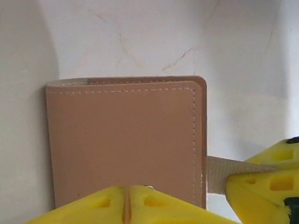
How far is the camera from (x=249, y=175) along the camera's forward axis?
0.16 metres

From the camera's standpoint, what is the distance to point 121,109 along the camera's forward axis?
14.1 centimetres

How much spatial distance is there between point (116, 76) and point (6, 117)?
0.07 meters

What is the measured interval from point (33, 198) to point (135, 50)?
0.10 m

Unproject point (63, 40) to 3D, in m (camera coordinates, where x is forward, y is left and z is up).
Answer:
(0.155, 0.043, 0.036)

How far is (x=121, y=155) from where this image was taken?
147mm

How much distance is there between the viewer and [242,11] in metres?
0.28

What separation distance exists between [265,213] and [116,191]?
8.2cm

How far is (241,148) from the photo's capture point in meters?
0.32

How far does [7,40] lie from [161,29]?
4.06 inches

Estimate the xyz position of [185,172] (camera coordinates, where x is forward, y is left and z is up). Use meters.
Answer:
(0.150, -0.016, -0.027)

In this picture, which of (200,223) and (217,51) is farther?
(217,51)

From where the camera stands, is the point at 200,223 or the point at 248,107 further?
the point at 248,107

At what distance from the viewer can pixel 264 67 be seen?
1.074 ft

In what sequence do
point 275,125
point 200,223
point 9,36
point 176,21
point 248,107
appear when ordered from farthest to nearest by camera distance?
point 275,125 → point 248,107 → point 176,21 → point 9,36 → point 200,223

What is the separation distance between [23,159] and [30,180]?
12 millimetres

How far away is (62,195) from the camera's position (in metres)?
0.16

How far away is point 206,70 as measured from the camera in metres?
0.25

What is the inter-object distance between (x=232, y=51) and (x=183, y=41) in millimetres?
69

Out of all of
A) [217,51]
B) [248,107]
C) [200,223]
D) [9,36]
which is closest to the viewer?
[200,223]

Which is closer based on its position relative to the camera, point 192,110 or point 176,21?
point 192,110

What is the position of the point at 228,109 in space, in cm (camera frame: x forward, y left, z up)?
(28.8, -6.8, 0.2)

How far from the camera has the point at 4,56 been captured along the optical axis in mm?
135
